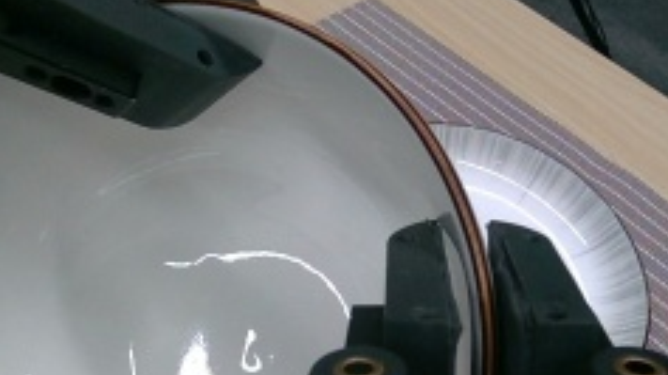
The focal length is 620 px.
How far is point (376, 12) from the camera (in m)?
0.461
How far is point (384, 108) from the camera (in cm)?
8.9
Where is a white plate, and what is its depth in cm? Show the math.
Position in the image: (525, 193)
Edge pixels: (440, 124), (646, 303)
Apparent size = √((646 - 440)² + (303 - 124)²) = 273 px
True size ≈ 14.8 cm
Distance = focal length · true size / apparent size = 620 · 14.8 / 273 = 33.6 cm
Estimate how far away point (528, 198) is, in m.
0.359
